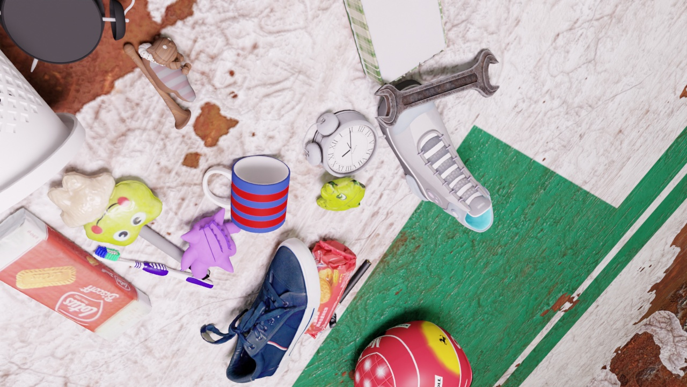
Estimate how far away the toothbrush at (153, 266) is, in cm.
68.5
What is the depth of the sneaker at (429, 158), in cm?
73.4
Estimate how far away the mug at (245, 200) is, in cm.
65.3
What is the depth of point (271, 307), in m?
0.716
